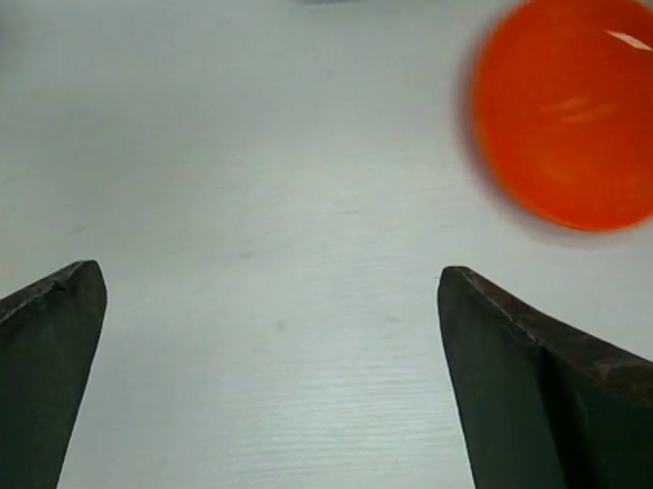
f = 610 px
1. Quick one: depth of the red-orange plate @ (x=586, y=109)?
Approximately 38.3 centimeters
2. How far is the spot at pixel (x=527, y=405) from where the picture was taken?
Approximately 9.6 centimeters
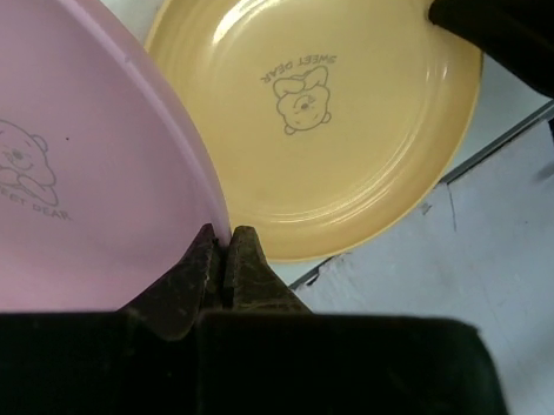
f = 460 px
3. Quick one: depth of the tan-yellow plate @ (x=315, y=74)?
Approximately 26.4 centimeters
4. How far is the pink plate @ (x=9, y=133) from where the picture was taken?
Approximately 16.3 centimeters
